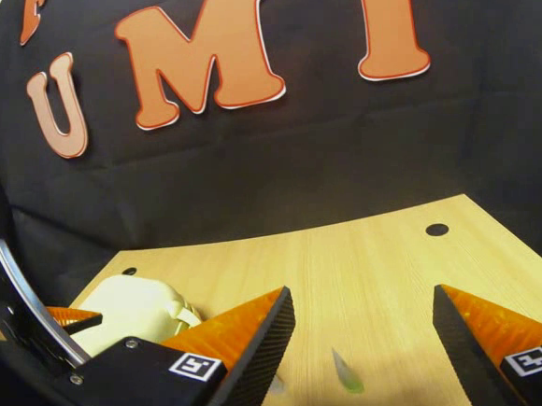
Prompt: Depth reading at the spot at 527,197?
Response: 0.644 m

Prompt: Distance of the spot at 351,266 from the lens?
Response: 0.588 m

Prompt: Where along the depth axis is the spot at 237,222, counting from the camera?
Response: 0.792 m

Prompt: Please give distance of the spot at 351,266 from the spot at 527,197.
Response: 0.595 m

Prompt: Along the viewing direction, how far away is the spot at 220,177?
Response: 0.712 m

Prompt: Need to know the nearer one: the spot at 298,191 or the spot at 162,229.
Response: The spot at 298,191

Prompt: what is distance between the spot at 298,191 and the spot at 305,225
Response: 0.117 m

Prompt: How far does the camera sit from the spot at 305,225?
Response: 0.780 m

